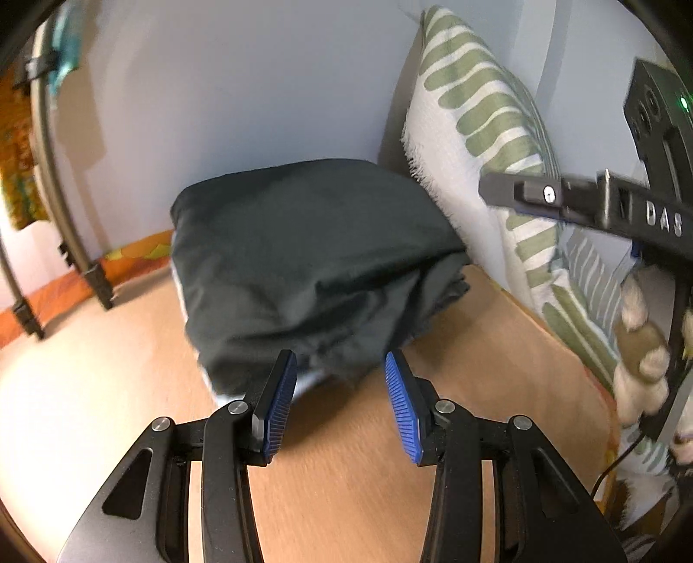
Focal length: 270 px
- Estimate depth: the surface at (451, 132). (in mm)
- 315 mm
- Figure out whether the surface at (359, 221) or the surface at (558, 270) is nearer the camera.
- the surface at (359, 221)
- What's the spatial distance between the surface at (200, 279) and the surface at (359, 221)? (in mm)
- 136 mm
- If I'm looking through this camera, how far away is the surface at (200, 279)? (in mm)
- 164 mm
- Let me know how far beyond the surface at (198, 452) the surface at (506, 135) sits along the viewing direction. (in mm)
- 221 mm
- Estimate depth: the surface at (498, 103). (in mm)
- 271 mm
